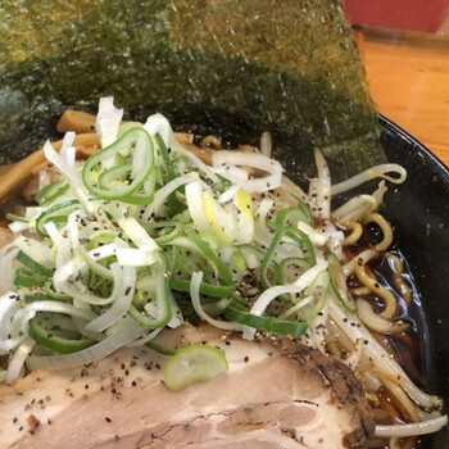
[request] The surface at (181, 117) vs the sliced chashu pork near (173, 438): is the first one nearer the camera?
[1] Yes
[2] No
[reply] 2
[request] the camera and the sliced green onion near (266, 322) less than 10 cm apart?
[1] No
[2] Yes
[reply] 1
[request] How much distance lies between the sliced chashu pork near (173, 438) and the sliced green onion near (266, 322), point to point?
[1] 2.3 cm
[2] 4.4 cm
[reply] 2
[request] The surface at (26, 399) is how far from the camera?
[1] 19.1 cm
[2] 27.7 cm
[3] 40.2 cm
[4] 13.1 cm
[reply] 2
